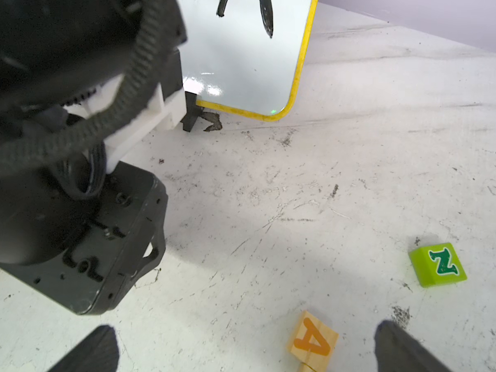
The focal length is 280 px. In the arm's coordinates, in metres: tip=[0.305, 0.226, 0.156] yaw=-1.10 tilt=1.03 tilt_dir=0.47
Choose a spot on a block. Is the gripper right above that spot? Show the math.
Block: pixel (312, 340)
Spot straight below the gripper: (242, 355)
Offset right in the picture ≈ 0.051 m
Offset up in the picture ≈ 0.009 m
Picture right, in the arm's axes = (cos(yaw), sin(yaw)) = (cos(-1.10), sin(-1.10)) = (0.454, -0.891)
Picture up, in the arm's axes = (-sin(yaw), cos(yaw)) = (0.891, 0.454)
Move = offset right · picture right + offset up · picture up = 0.051 · (0.454, -0.891) + 0.009 · (0.891, 0.454) = (0.031, -0.041) m
Goal = tip + move = (0.305, 0.226) + (0.031, -0.041) = (0.336, 0.185) m
Distance to move = √(0.031² + (-0.041)²) = 0.051 m
Lined up (within 0.02 m)? 0.051 ≥ 0.02, so no
